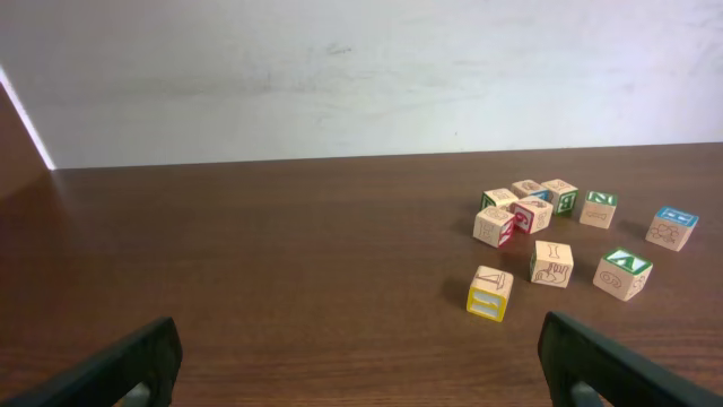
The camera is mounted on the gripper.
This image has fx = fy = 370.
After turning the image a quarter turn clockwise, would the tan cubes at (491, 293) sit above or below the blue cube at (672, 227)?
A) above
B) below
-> A) above
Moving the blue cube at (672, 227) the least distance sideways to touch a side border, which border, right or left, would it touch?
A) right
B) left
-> A) right
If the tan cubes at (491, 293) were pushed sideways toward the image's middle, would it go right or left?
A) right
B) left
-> B) left
